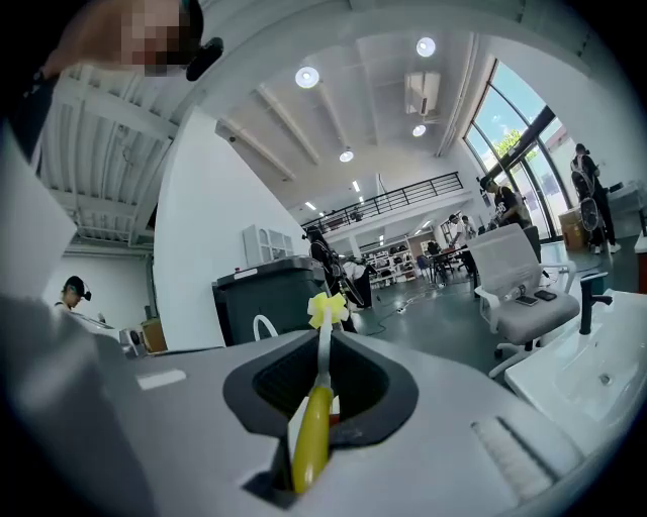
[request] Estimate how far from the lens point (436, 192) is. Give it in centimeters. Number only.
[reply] 443
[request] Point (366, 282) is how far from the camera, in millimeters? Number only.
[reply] 3311
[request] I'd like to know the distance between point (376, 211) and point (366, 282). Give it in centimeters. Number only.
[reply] 335
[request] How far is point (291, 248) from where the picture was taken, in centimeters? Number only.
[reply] 281
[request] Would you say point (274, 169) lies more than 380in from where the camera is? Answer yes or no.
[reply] no
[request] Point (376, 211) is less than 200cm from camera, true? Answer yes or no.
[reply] no
